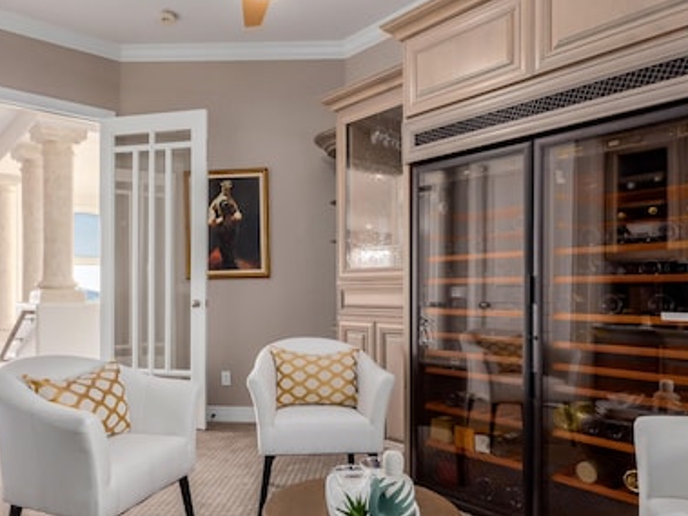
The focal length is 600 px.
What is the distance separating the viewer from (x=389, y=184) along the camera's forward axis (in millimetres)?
3877

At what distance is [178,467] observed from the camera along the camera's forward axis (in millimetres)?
2286

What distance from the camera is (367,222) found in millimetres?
3961

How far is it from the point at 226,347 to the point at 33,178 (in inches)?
158

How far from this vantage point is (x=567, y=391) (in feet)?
8.39

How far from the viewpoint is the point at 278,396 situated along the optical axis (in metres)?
3.02

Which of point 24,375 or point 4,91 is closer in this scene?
point 24,375

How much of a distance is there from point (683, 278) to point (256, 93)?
11.0 ft

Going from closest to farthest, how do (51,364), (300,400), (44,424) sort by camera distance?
1. (44,424)
2. (51,364)
3. (300,400)

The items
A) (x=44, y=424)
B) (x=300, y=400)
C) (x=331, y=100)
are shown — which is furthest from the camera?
(x=331, y=100)

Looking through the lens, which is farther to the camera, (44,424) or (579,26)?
(579,26)

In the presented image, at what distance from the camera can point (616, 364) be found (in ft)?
8.19

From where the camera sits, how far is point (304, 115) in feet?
15.3

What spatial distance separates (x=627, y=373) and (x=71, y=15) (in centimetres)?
399

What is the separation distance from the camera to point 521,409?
271 cm

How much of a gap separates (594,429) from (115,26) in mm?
3950

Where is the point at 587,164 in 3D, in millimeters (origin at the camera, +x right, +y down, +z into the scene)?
(999, -380, 2588)

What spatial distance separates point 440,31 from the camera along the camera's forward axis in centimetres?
305

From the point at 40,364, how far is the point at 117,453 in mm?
524

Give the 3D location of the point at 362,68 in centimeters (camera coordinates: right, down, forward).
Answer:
(12, -139, 456)

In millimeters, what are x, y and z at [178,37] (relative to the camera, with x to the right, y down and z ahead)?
(-1228, -1619, 4481)

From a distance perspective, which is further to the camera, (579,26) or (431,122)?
(431,122)

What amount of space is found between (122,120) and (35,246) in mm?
3521
